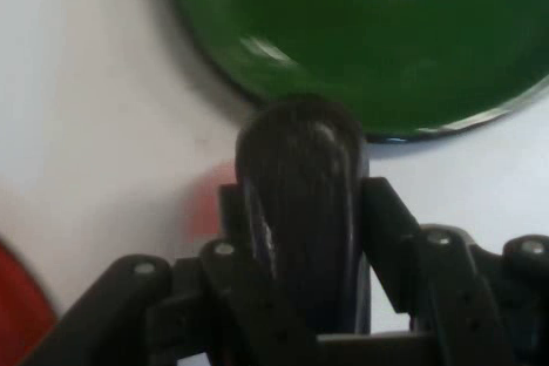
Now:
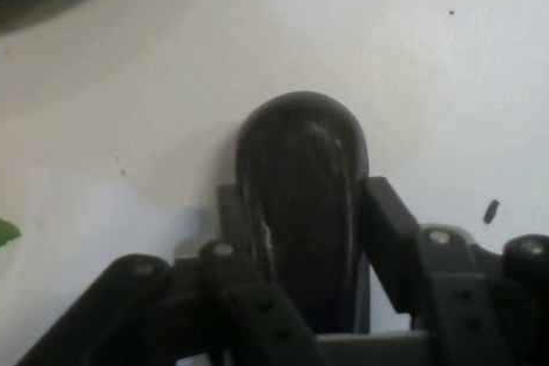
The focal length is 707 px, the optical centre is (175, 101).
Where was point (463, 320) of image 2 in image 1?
on the gripper
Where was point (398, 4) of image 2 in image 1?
out of view
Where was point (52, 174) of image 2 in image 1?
hidden
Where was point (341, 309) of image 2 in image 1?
moved
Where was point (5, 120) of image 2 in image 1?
hidden
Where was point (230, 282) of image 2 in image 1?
on the gripper
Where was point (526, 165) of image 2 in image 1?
out of view
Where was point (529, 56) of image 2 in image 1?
out of view
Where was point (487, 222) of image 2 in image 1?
out of view
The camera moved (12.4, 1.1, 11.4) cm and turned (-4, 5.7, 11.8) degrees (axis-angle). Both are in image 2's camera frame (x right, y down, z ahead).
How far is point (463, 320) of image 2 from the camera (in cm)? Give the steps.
In image 1: it moves with the camera, so can't triangulate
Depth ~ 10.4 cm
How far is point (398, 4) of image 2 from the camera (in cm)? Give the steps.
In image 1: out of view, so can't triangulate
Depth ~ 24.0 cm
